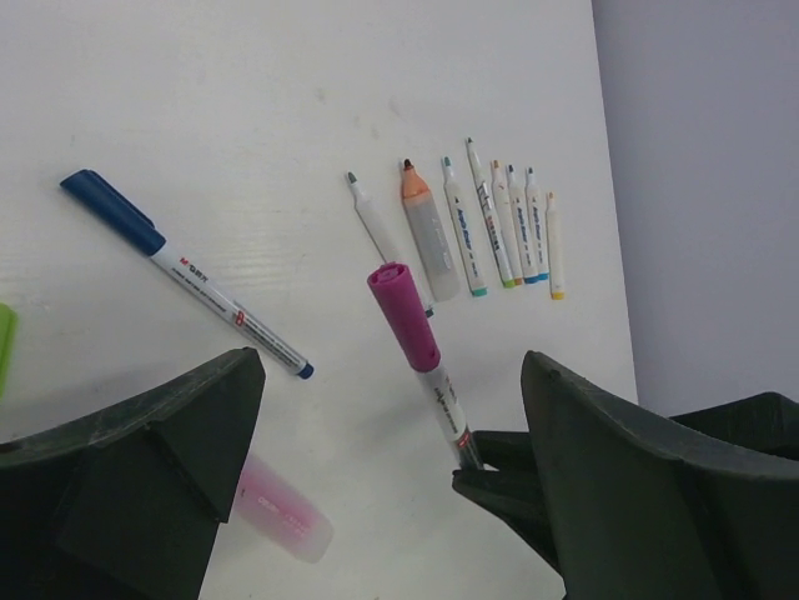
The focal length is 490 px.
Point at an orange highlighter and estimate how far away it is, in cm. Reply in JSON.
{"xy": [417, 199], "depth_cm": 33.4}
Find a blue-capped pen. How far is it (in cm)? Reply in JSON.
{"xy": [88, 186], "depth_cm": 18.7}
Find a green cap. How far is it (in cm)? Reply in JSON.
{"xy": [6, 315], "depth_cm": 16.8}
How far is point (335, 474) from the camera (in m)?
0.280
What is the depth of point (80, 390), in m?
0.189
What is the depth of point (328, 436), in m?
0.279
